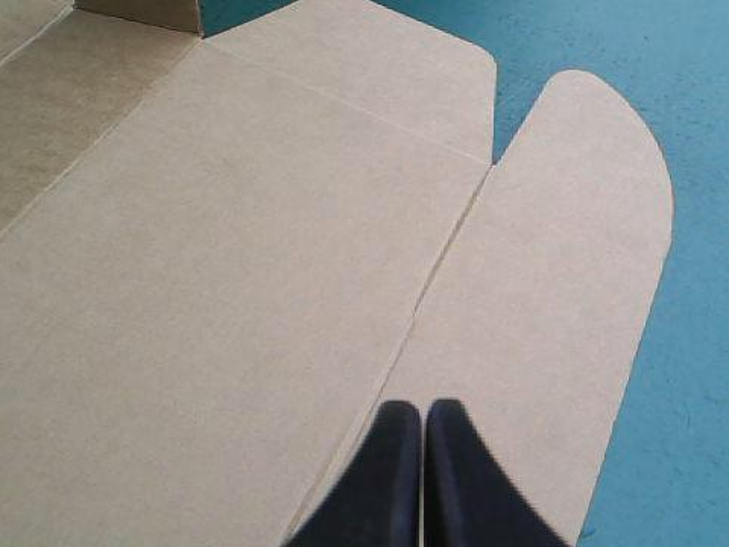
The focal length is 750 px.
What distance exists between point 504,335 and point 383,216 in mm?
87

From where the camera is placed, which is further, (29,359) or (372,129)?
(372,129)

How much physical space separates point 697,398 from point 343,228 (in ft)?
0.60

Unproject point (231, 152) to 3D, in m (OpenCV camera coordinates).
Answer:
(-0.070, -0.064, 0.399)

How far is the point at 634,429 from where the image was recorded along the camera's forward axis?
32.3 cm

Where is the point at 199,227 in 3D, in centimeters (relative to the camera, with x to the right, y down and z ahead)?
(-8.0, -2.3, 37.0)

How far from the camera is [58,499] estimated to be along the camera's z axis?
0.967 ft

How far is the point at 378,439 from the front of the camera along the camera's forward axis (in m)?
0.10

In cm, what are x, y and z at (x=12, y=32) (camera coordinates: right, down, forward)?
(-20.0, -13.8, 44.2)

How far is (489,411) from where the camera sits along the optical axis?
1.065 feet

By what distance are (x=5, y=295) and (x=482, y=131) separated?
0.831 ft

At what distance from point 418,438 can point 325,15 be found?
0.41m

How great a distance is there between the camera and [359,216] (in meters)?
0.38

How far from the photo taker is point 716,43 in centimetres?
47.6

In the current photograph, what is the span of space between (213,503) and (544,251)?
0.20 metres

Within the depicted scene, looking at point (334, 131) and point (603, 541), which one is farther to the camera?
point (334, 131)

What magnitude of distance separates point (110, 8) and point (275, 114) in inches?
5.12

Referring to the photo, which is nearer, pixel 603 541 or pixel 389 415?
pixel 389 415

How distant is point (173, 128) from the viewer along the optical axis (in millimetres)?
406

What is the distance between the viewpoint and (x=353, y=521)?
8.4 centimetres

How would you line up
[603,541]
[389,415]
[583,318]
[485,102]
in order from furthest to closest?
[485,102]
[583,318]
[603,541]
[389,415]

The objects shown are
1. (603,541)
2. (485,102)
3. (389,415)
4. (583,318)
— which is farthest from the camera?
(485,102)

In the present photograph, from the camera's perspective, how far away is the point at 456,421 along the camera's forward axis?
11.0 cm
